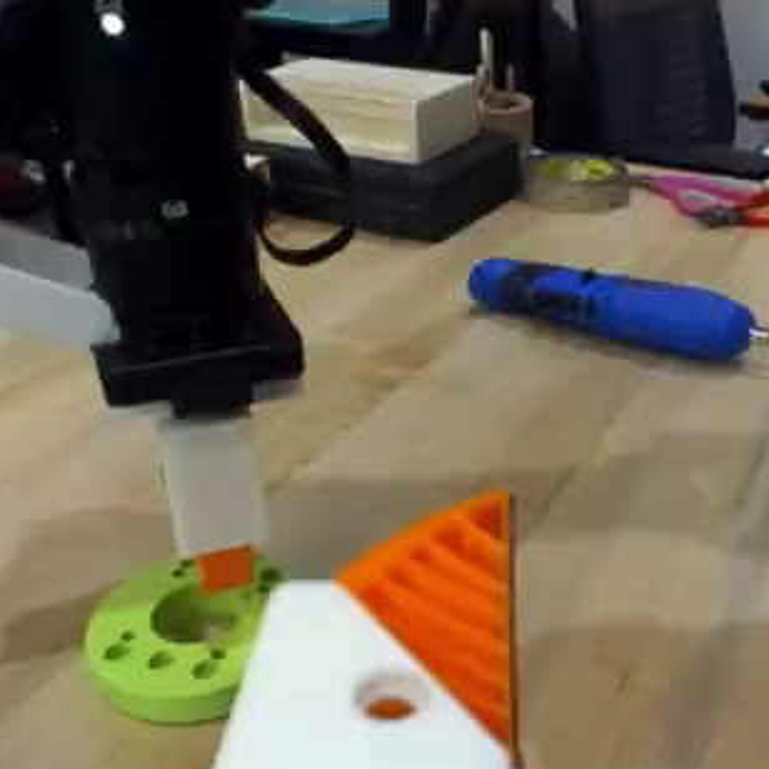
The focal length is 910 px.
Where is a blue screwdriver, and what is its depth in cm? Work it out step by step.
Position in the image: (677, 320)
Edges: (620, 341), (633, 277)
Size in the image = √((633 − 620)² + (341 − 277)²) = 65 px
Real size ≈ 4.3 cm
Distance from the camera = focal length × real size / size in the image = 910 × 4.3 / 65 = 60.2 cm
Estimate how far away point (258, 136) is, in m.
0.832
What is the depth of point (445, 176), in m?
0.775
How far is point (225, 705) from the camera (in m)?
0.349
